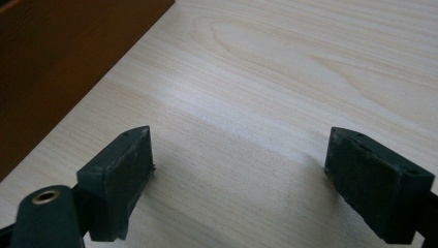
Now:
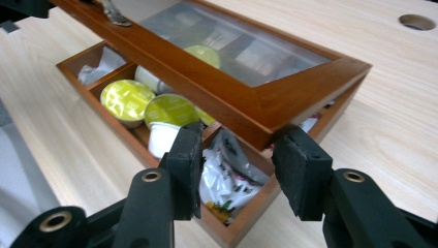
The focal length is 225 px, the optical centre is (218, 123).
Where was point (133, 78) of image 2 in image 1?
out of view
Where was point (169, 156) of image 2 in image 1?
on the gripper
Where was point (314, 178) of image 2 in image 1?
on the gripper
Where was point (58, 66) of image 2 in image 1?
out of view
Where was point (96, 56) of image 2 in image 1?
out of view
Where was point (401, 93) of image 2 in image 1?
out of view
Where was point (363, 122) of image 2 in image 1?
[200, 10]
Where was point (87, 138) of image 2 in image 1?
out of view
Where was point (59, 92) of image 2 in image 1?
out of view
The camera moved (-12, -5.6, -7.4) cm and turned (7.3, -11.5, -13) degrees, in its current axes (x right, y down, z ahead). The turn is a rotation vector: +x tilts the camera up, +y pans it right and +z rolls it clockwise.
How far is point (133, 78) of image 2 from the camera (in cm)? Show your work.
Match in image 1: out of view, so can't triangulate
Depth by eye ≈ 24.8 cm
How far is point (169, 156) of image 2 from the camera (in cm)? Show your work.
Match in image 1: it moves with the camera, so can't triangulate
Depth by eye ≈ 7.2 cm
